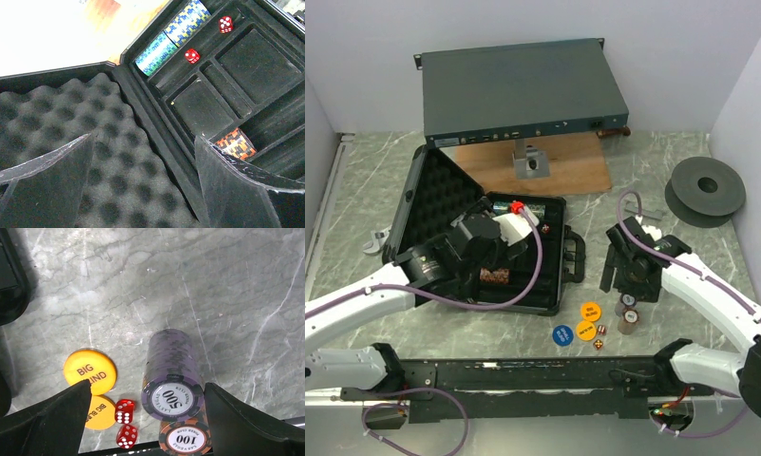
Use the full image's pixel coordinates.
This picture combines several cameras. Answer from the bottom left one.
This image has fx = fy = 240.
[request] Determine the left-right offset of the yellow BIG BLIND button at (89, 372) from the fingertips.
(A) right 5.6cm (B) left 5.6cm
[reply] B
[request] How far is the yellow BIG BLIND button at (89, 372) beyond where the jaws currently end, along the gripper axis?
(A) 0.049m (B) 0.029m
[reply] A
